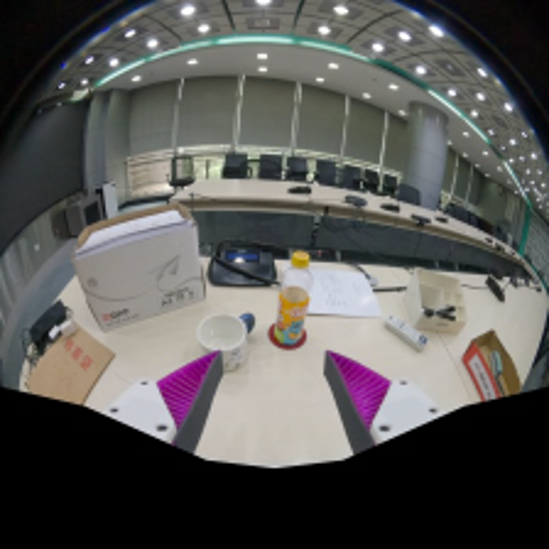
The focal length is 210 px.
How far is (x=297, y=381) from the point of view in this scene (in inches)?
15.20

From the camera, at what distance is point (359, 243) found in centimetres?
201.1

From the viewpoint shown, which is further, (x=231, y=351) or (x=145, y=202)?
(x=145, y=202)

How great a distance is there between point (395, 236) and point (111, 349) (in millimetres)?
2350

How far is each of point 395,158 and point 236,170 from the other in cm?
485.5

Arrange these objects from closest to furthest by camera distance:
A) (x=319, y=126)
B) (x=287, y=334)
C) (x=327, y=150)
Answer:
(x=287, y=334)
(x=319, y=126)
(x=327, y=150)

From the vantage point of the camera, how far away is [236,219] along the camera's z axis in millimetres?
1788

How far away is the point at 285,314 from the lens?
408 millimetres

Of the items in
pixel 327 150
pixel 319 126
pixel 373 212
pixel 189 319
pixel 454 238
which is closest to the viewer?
pixel 189 319

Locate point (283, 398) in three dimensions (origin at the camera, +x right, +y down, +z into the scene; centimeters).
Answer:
(1.5, 23.2, 35.2)

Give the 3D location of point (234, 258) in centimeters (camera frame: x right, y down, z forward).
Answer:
(-12.7, -4.8, 66.0)

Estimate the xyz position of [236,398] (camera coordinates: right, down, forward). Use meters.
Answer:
(-0.071, 0.230, 0.343)

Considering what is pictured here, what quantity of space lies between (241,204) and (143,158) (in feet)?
13.149

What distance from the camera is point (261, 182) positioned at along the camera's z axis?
2.215 metres

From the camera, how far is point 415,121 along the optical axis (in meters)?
2.786

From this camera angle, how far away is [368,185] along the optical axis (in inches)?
203.44

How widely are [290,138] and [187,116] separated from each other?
2.481 m

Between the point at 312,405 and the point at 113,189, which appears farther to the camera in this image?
the point at 113,189

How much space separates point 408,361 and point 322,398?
24.8 centimetres

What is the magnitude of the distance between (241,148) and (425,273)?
4.803m

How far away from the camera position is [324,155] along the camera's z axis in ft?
15.617

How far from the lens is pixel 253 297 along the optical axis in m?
0.591

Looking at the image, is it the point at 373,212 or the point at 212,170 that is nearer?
the point at 373,212
